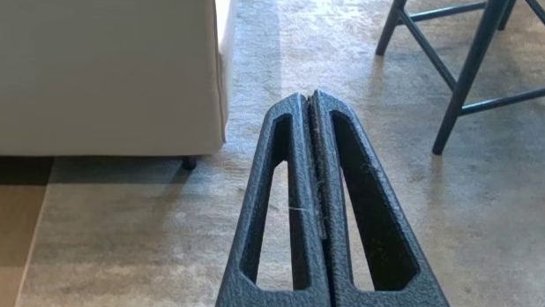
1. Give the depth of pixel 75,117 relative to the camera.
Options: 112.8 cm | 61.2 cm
112.8 cm
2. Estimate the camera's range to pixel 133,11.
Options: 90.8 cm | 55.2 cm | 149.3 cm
90.8 cm
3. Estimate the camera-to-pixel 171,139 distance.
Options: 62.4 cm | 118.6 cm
118.6 cm
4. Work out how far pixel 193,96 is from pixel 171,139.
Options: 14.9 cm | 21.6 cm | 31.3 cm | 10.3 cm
14.9 cm
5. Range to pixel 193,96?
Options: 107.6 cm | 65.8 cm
107.6 cm
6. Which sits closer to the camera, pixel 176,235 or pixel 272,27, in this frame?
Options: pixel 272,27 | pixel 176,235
pixel 176,235
